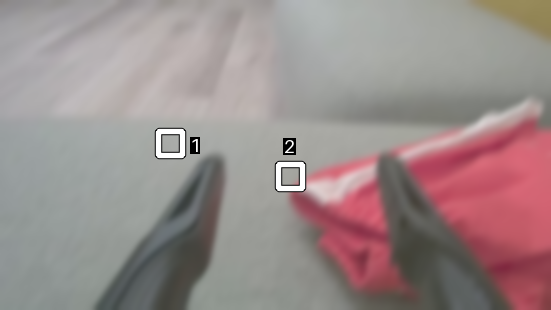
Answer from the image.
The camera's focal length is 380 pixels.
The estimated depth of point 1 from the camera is 33 centimeters.
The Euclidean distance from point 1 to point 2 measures 11 centimeters.
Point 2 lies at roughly 29 centimeters from the camera.
